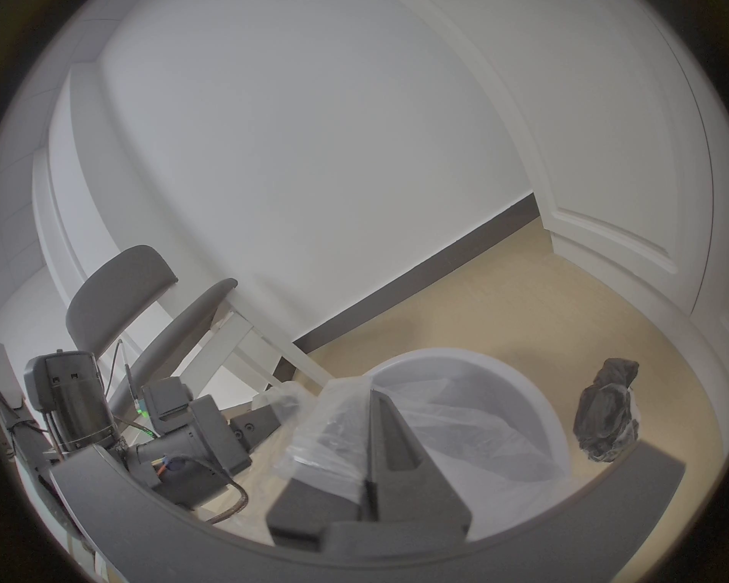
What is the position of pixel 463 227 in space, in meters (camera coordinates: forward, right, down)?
(0.593, 0.328, -0.211)

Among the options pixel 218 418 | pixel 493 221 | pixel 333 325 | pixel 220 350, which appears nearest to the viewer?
pixel 218 418

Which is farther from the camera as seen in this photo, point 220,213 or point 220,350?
point 220,213

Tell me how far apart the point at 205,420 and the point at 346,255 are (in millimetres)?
620

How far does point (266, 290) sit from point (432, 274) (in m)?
0.648

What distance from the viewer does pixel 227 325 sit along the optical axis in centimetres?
27.9

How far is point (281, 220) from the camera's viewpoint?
0.615 meters

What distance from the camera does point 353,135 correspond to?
0.479 meters

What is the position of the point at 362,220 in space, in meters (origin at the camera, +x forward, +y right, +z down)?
(0.607, -0.007, -0.225)

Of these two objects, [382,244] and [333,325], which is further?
[333,325]

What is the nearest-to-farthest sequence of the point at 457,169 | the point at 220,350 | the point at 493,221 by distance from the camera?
the point at 220,350, the point at 457,169, the point at 493,221

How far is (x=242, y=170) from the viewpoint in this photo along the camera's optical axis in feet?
1.738

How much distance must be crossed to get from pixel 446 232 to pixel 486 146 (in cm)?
31.0

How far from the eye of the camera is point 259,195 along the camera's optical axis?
0.574 m

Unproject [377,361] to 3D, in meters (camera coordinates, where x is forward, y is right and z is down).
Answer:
(0.583, 0.039, 0.214)

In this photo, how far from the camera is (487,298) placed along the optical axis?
478mm

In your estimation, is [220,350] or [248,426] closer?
[248,426]

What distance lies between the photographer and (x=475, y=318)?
462 millimetres

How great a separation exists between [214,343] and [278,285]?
1.664 ft

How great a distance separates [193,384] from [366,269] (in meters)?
0.581

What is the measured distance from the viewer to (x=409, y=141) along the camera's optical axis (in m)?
0.478

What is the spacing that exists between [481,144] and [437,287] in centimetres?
49.2

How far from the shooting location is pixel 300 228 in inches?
24.70
